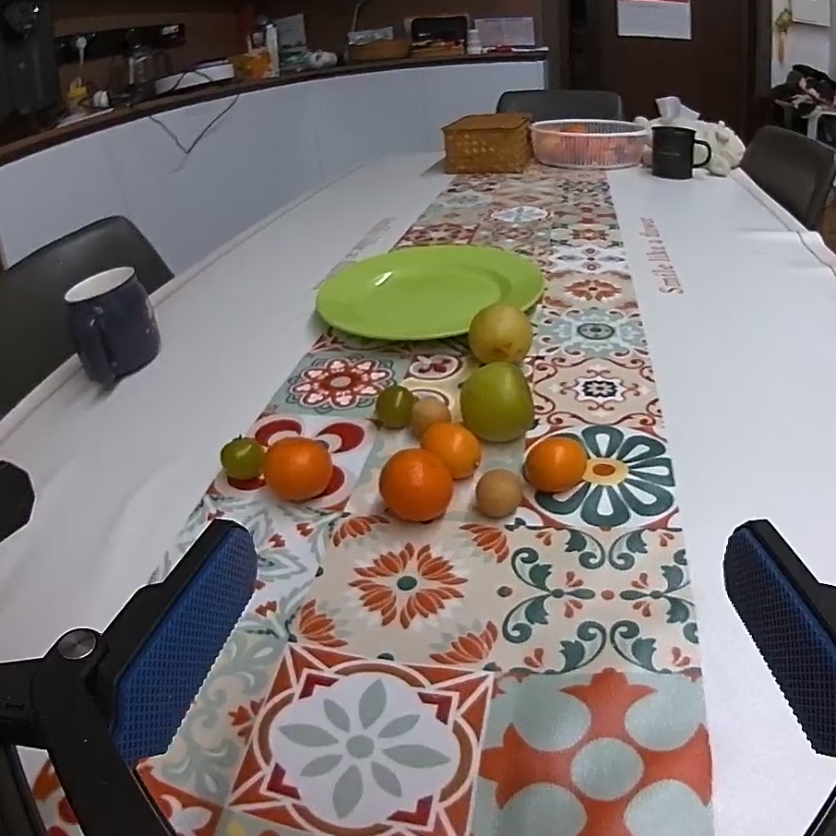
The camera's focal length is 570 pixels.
Prompt: Does the green plate at 413,291 or the large green fruit at 495,400 sit farther from the camera?
Response: the green plate

Prompt: Determine the distance from the large green fruit at 495,400 to the dark blue mug at 111,316. (in cm) Spell it out.
Response: thirty-six centimetres

Prompt: Would you mind estimating how wide the large green fruit at 495,400 is (cm)? Spell it out.
Response: four centimetres

Prompt: From where this photo was taken, how far away is the yellowish fruit at 500,332 (cm)? Spell it out.
Response: forty-two centimetres

